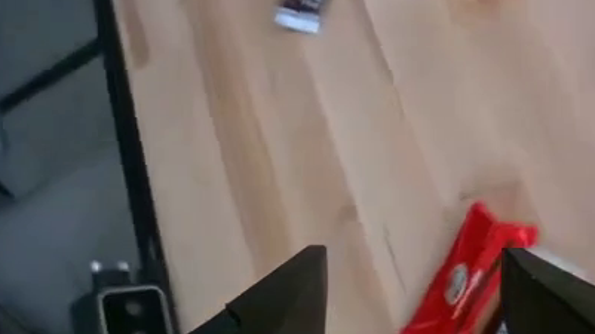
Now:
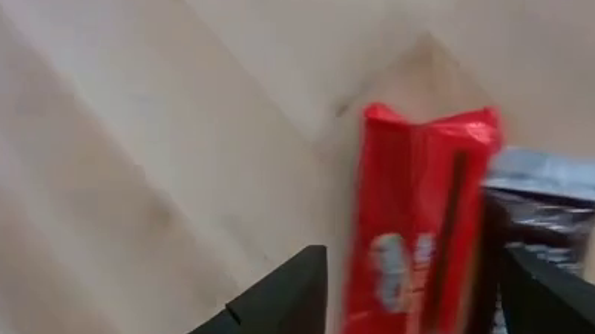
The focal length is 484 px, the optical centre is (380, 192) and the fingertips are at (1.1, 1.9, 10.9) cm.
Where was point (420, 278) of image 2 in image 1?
[469, 291]
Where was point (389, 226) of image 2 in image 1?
[464, 261]
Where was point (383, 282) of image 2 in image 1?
[451, 287]
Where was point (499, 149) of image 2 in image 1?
[531, 245]
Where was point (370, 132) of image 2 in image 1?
[472, 216]
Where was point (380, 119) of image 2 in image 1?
[480, 211]
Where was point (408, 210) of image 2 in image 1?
[476, 258]
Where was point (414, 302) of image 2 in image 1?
[461, 301]
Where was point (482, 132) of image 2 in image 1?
[525, 236]
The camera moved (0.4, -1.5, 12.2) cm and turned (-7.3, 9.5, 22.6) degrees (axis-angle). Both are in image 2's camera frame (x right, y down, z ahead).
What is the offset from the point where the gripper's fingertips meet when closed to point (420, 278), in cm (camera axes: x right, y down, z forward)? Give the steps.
Match in image 1: (469, 291)
Lens distortion: small
Corrected for the turn = (469, 291) rotated by (7.3, -9.5, -22.6) degrees = (407, 203)
Shift in y = 203 − 278 = -75 px
Pixels from centre = 203 − 192 = 11 px
Depth = (focal length × move down − pixels from centre × move ahead) ÷ shift = (484 × (-1.5) − 11 × 12.2) ÷ (-75) = (-726 − 134.2) ÷ (-75) = -860.2 ÷ (-75) = 11.5 cm
Right of the camera = (x − centre x) × depth ÷ focal length = (420 − 380) × 11.5 ÷ 484 = 1.0 cm
Down from the camera = (y − centre y) × depth ÷ focal length = (278 − 192) × 11.5 ÷ 484 = 2.0 cm
Offset = (right, down, depth) − fingertips = (1.0, 2.0, 11.5) − (1.1, 1.9, 10.9) = (-0.1, 0.1, 0.6) cm
Between the fingers? yes
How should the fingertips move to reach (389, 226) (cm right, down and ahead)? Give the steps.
Match in image 1: (464, 261)
Lens distortion: small
Corrected for the turn = (464, 261) rotated by (7.3, -9.5, -22.6) degrees = (392, 179)
Shift in y = 179 − 226 = -47 px
Pixels from centre = 179 − 192 = -13 px
Depth = (focal length × move down − pixels from centre × move ahead) ÷ shift = (484 × (-1.5) − (-13) × 12.2) ÷ (-47) = (-726 − (-158.6)) ÷ (-47) = -567.4 ÷ (-47) = 12.1 cm
Right of the camera = (x − centre x) × depth ÷ focal length = (389 − 380) × 12.1 ÷ 484 = 0.2 cm
Down from the camera = (y − centre y) × depth ÷ focal length = (226 − 192) × 12.1 ÷ 484 = 0.8 cm
Offset = (right, down, depth) − fingertips = (0.2, 0.8, 12.1) − (1.1, 1.9, 10.9) = (-0.9, -1.1, 1.2) cm
Between the fingers? maybe
